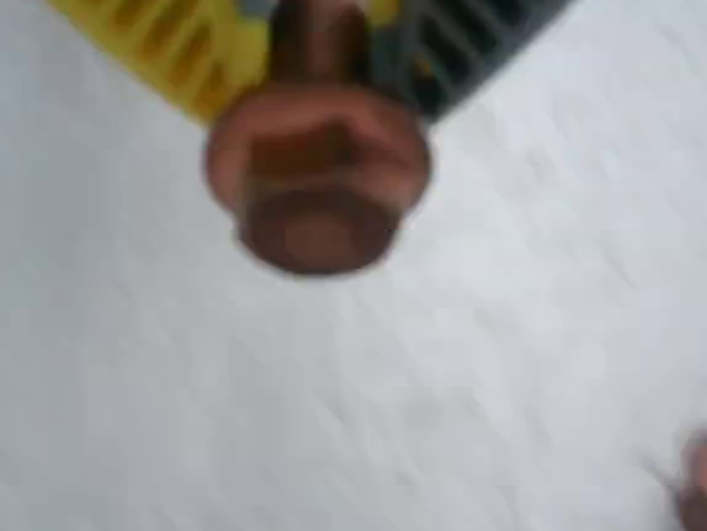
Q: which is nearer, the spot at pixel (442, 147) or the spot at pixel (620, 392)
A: The spot at pixel (442, 147).
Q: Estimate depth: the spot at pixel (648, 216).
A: Approximately 192 mm.
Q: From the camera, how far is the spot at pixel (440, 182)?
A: Approximately 190 mm.
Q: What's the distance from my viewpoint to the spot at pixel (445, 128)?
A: Approximately 182 mm.
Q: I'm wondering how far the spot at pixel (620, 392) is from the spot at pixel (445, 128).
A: Approximately 120 mm.
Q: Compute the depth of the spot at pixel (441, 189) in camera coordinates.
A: Approximately 190 mm.
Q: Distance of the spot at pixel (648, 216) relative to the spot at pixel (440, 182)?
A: Approximately 70 mm.
